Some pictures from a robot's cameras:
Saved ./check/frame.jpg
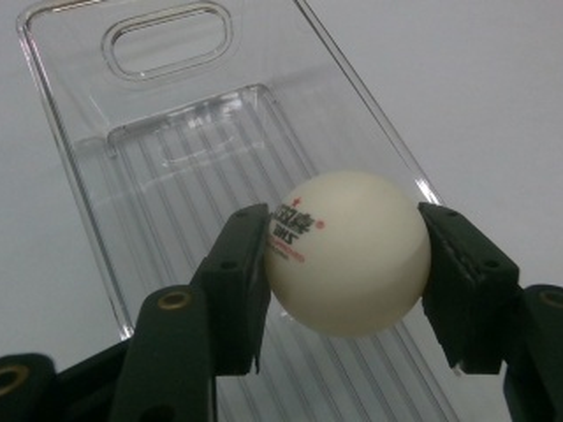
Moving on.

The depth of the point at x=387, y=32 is 24.5 cm.
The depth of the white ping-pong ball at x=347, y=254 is 8.0 cm.
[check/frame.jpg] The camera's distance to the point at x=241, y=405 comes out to 16.0 cm.
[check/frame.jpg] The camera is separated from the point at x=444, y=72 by 23.5 cm.
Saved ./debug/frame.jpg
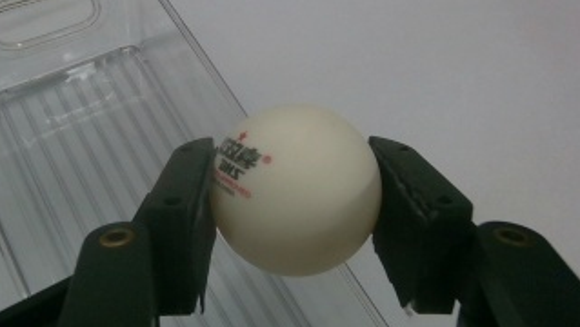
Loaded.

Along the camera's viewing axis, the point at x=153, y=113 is 22.9 cm out.
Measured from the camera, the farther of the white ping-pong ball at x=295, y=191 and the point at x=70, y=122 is the point at x=70, y=122.
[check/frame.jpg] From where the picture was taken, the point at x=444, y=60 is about 23.9 cm away.
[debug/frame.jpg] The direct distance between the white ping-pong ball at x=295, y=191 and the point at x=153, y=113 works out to 18.3 cm.
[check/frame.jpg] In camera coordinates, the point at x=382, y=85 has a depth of 22.8 cm.
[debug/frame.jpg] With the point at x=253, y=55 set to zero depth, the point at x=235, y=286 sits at -5.7 cm.
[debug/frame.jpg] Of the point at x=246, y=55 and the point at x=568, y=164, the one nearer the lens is the point at x=246, y=55.
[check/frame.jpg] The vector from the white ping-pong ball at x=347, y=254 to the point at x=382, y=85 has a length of 17.8 cm.
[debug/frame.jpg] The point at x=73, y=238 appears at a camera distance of 19.3 cm.
